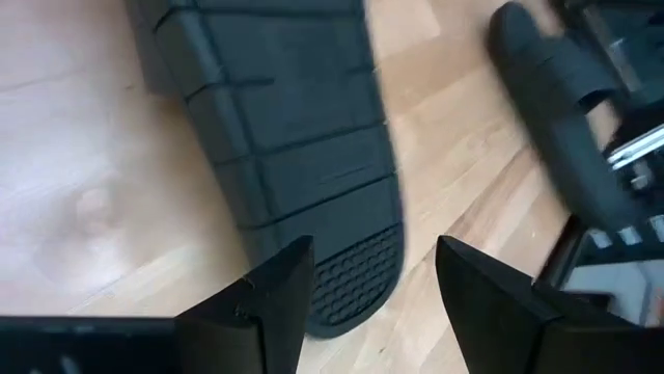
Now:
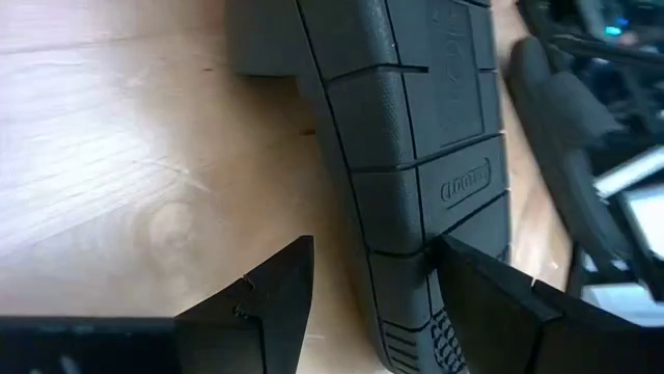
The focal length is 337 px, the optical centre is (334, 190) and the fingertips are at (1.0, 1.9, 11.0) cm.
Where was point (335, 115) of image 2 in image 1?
[196, 124]
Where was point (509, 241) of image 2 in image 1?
[405, 216]
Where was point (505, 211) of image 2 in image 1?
[392, 190]
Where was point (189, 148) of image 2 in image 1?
[110, 147]
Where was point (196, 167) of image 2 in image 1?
[116, 161]
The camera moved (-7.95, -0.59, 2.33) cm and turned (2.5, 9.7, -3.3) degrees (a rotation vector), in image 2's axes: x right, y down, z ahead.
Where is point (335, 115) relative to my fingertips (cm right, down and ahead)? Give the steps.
In image 1: (196, 124)
Lens distortion: small
With the camera's turn undone = (196, 124) rotated by (-2.5, -9.7, 3.3) degrees = (129, 124)
Disparity in x = 129 − 335 = -206 px
Pixels from centre = 129 − 334 = -205 px
Depth = (focal length × move right − pixels from centre × move ahead) ÷ disparity = (337 × (-7.95) − (-205) × 2.33) ÷ (-206) = (-2679.15 − (-477.65)) ÷ (-206) = -2201.5 ÷ (-206) = 10.7 cm
Right of the camera = (x − centre x) × depth ÷ focal length = (335 − 334) × 10.7 ÷ 337 = 0.0 cm
Down from the camera = (y − centre y) × depth ÷ focal length = (115 − 190) × 10.7 ÷ 337 = -2.4 cm
From the fingertips = (right, down, depth) − fingertips = (0.0, -2.4, 10.7) − (1.0, 1.9, 11.0) = (-1.0, -4.3, -0.3) cm
Between the fingers? no
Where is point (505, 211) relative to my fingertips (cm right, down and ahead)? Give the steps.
In image 1: (392, 190)
Lens distortion: small
With the camera's turn undone = (392, 190) rotated by (-2.5, -9.7, 3.3) degrees = (334, 206)
Disparity in x = 334 − 505 = -171 px
Pixels from centre = 334 − 334 = 0 px
Depth = (focal length × move right − pixels from centre × move ahead) ÷ disparity = (337 × (-7.95) − 0 × 2.33) ÷ (-171) = (-2679.15 − 0) ÷ (-171) = -2679.15 ÷ (-171) = 15.7 cm
Right of the camera = (x − centre x) × depth ÷ focal length = (505 − 334) × 15.7 ÷ 337 = 8.0 cm
Down from the camera = (y − centre y) × depth ÷ focal length = (211 − 190) × 15.7 ÷ 337 = 1.0 cm
From the fingertips = (right, down, depth) − fingertips = (8.0, 1.0, 15.7) − (1.0, 1.9, 11.0) = (7.0, -0.9, 4.7) cm
Between the fingers? no
